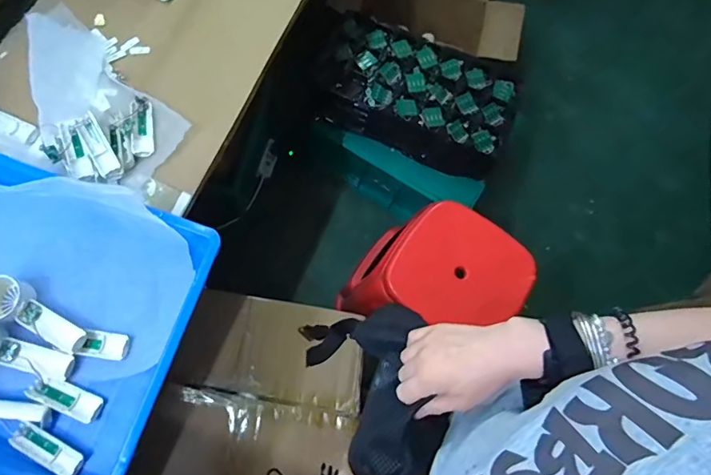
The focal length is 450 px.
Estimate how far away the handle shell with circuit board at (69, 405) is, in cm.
59.9
